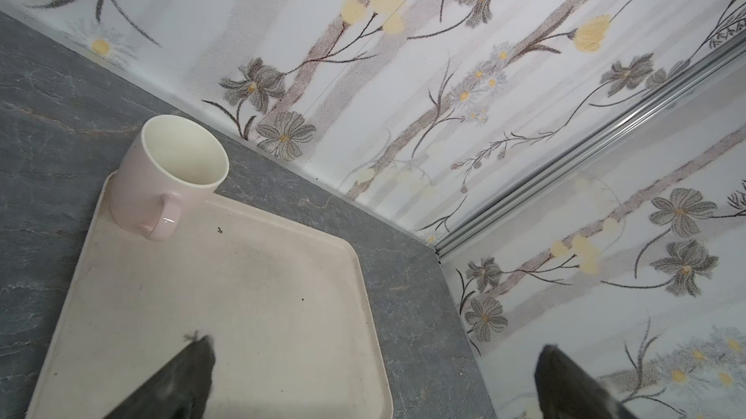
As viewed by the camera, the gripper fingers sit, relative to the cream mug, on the right.
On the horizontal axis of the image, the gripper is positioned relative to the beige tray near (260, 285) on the right.
